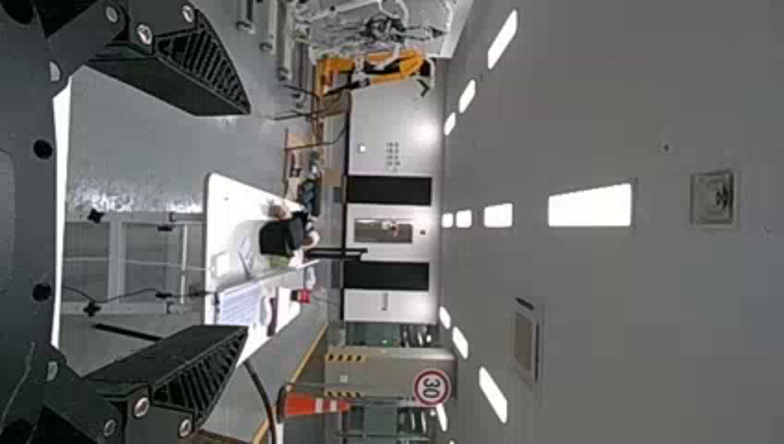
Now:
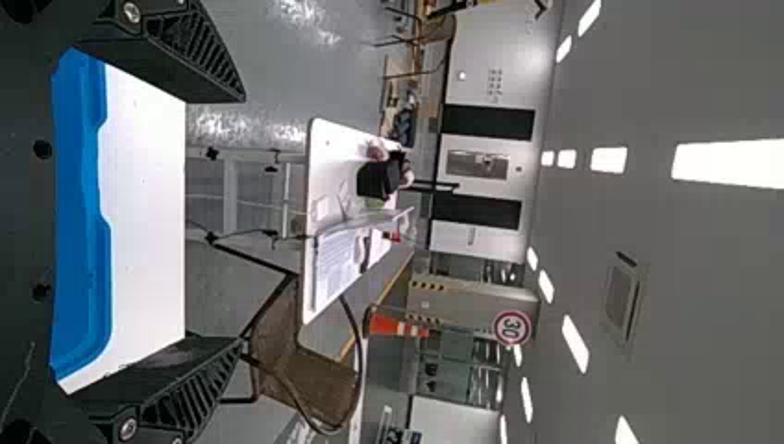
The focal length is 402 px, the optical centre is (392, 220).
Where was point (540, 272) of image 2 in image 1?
[454, 330]
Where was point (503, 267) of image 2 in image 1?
[419, 330]
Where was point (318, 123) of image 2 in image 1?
[215, 178]
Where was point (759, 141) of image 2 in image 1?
[605, 189]
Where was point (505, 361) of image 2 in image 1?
[431, 428]
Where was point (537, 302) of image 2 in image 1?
[454, 360]
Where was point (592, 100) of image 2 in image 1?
[478, 166]
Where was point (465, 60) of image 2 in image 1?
[363, 134]
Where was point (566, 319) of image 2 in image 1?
[482, 371]
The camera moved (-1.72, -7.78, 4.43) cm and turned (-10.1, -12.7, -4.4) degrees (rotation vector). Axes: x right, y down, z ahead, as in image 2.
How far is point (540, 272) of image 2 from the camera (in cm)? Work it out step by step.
Match in image 1: (454, 330)
Lens distortion: small
With the camera's turn undone = (454, 330) rotated by (10.1, 12.7, 4.4) degrees = (540, 269)
Shift in y = 269 − 272 = -3 px, too small to triangulate
Depth by eye ≈ 761.7 cm
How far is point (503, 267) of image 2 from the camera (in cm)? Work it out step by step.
Match in image 1: (419, 330)
Lens distortion: small
With the camera's turn undone = (419, 330) rotated by (10.1, 12.7, 4.4) degrees = (503, 264)
Shift in y = 264 − 267 = -3 px, too small to triangulate
Depth by eye ≈ 929.3 cm
